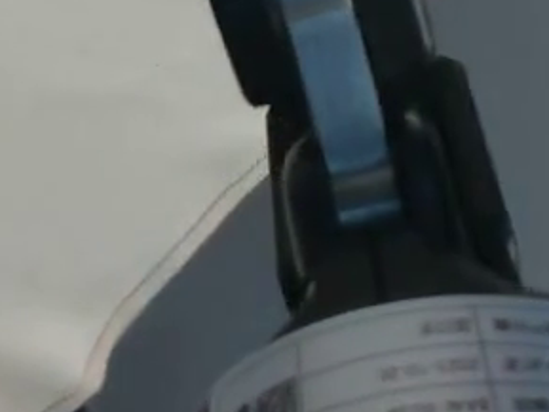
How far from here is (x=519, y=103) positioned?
4.006ft

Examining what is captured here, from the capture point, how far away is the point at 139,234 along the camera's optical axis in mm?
631

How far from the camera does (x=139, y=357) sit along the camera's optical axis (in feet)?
4.697

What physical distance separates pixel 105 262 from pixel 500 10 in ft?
2.386

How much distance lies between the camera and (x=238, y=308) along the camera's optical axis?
133.8 centimetres

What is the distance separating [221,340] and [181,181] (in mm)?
758

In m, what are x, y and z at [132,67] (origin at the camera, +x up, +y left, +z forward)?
(0.063, 0.065, 0.523)

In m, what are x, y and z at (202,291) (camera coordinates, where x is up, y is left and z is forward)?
(-0.101, 0.085, 1.365)

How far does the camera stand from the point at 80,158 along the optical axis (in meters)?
0.550

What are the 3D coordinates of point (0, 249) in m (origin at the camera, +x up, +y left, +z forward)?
(-0.022, 0.135, 0.567)

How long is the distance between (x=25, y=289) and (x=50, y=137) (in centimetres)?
11.4

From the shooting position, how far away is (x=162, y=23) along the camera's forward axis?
0.512m

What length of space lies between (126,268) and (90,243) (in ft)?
0.146

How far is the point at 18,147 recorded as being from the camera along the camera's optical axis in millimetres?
517

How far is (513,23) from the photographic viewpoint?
1.222 m

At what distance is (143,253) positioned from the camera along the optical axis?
647 millimetres
